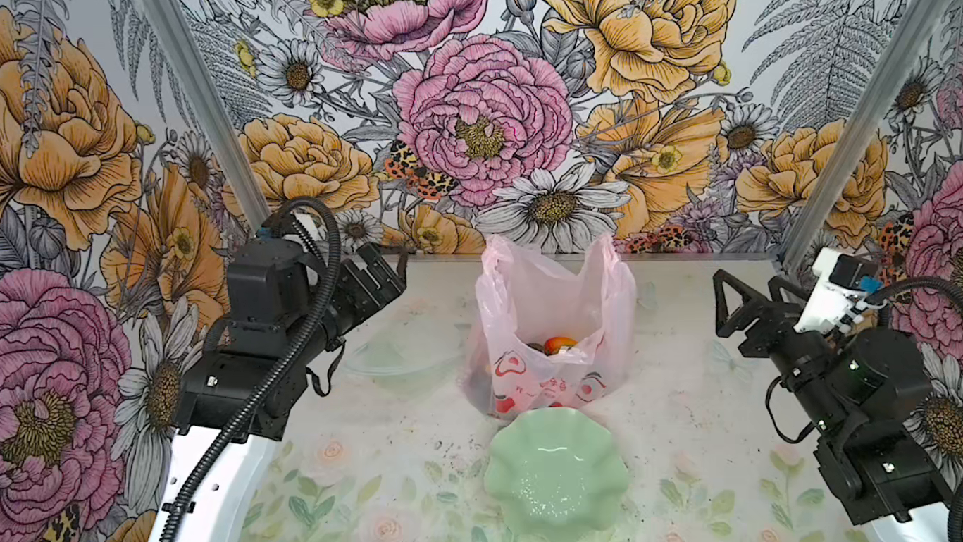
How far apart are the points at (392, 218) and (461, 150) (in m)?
0.240
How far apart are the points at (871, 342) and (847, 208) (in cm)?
74.0
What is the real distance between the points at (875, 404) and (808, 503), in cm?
49.9
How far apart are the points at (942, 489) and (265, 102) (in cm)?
113.1
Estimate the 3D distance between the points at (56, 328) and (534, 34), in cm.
81.7
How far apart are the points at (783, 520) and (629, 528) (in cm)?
25.1
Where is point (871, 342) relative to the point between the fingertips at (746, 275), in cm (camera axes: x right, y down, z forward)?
3.5, 7.0, -17.8
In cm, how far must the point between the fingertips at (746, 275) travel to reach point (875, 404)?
22.5
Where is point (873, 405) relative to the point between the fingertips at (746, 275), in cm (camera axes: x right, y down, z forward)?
3.4, 12.6, -18.4
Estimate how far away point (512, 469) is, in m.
0.897
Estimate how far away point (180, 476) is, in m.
0.409
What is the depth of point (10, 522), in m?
0.601
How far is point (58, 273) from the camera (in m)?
0.663
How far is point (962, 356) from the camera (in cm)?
81.2
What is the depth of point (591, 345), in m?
0.810
